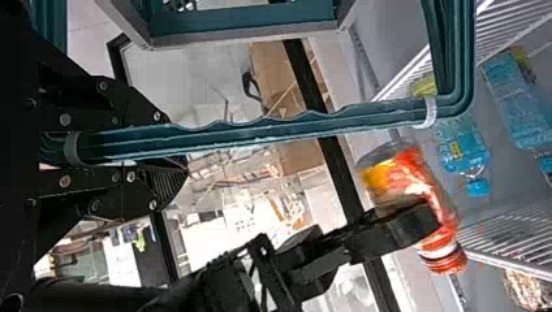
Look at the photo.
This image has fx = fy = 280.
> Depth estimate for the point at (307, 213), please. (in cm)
120.0
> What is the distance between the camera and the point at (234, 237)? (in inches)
50.4
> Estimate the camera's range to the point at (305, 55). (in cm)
111.6
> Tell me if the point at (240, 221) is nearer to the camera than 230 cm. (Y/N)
Y.
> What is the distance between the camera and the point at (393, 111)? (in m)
0.159
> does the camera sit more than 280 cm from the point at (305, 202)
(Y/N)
N.
